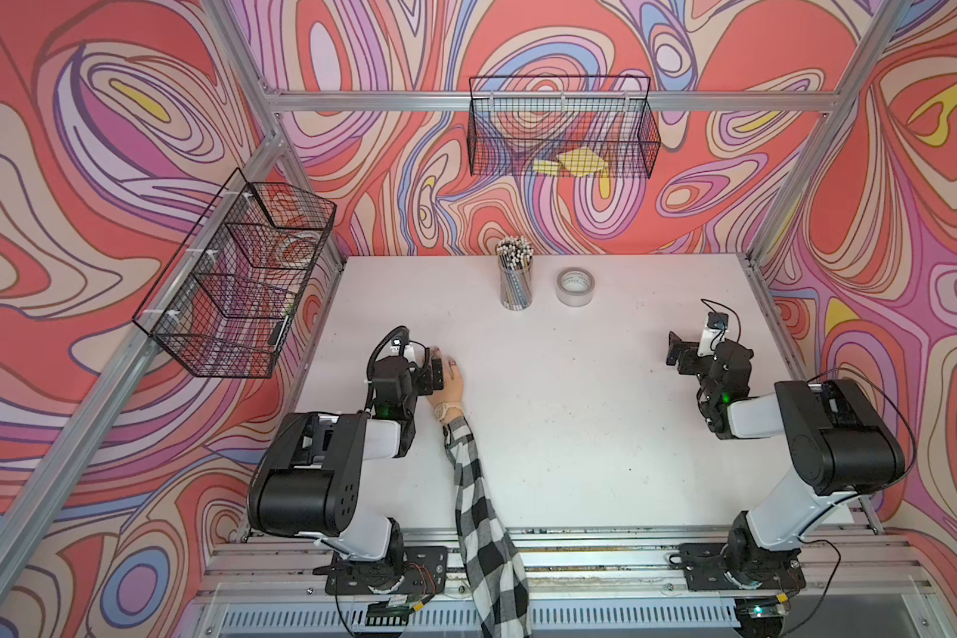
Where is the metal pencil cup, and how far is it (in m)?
(516, 256), 0.985 m
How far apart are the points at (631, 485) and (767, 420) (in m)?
0.325
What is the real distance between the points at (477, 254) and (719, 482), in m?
0.822
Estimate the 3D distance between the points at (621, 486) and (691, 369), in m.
0.273
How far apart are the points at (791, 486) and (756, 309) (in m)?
0.651
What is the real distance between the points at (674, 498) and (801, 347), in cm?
53.5
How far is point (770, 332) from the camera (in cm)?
108.3
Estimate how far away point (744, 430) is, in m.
0.684
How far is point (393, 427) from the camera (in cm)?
67.4
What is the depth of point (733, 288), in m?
1.161
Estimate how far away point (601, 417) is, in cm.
93.8
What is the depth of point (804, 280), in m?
1.081
